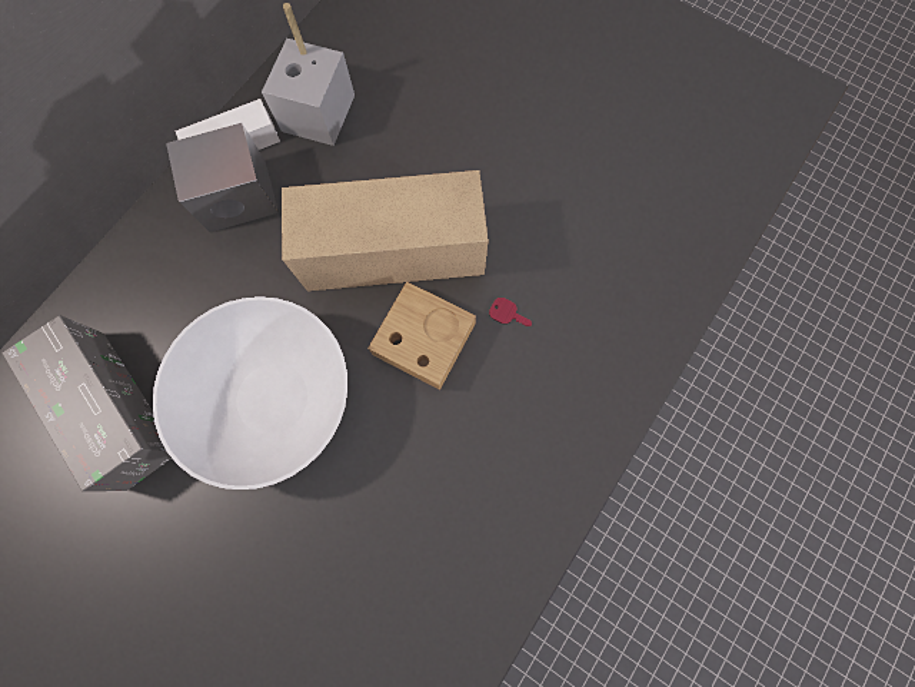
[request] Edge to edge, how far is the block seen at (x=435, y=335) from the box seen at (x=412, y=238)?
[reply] 1.0cm
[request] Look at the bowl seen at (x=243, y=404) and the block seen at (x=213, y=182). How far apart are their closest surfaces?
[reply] 11.1cm
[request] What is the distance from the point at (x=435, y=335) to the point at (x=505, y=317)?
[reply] 7.8cm
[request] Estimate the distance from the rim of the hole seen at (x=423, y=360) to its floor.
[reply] 2.0cm
